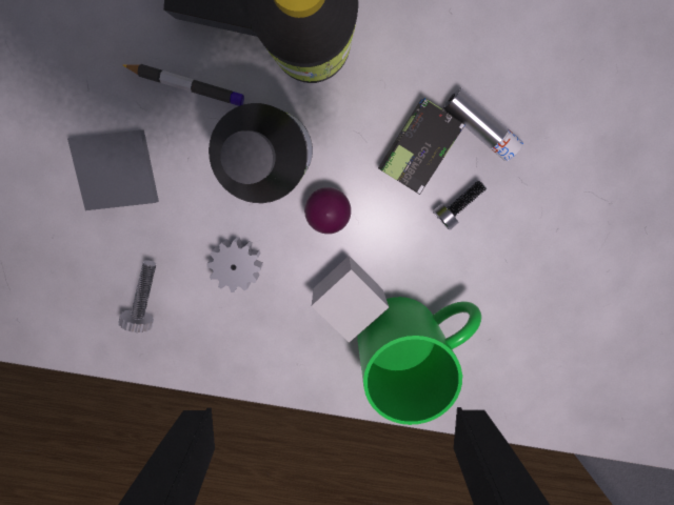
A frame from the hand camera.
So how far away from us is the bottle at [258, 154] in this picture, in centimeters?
It's 26.2 centimeters away.
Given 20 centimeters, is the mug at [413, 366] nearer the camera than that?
no
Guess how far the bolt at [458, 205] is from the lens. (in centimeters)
It's 39.5 centimeters away.
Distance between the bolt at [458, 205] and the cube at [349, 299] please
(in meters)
roughly 0.124 meters
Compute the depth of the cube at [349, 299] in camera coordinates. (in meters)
That's 0.383 meters.
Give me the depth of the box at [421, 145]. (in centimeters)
I'd estimate 37.7 centimeters.
